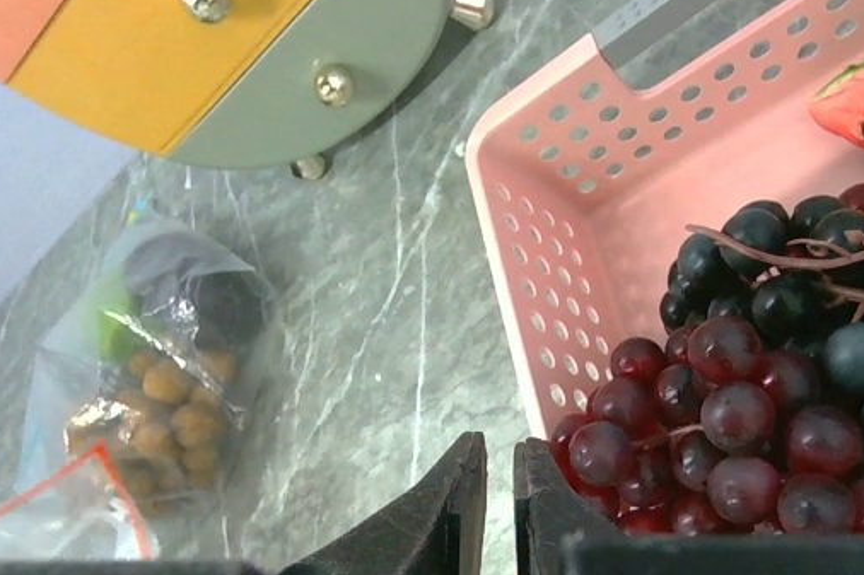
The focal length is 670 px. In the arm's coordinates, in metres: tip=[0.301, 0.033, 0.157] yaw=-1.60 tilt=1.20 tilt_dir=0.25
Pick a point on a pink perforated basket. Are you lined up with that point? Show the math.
Pink perforated basket: pixel (557, 217)
Going straight down, the gripper lands at: (623, 460)
Offset right in the image: about -0.057 m
Offset up in the image: about 0.112 m
Image right, in the arm's axes = (cos(yaw), sin(yaw)) = (cos(-1.60), sin(-1.60)) = (-0.029, -1.000)
Image up, in the arm's axes = (-sin(yaw), cos(yaw)) = (1.000, -0.029)
Move = offset right * image right + offset up * image up = -0.057 * (-0.029, -1.000) + 0.112 * (1.000, -0.029) = (0.114, 0.054) m
Target = tip + move = (0.301, 0.033) + (0.114, 0.054) = (0.415, 0.087) m
Distance to move = sqrt(0.114^2 + 0.054^2) = 0.126 m
Lined up (within 0.02 m)? 0.126 >= 0.02, so no
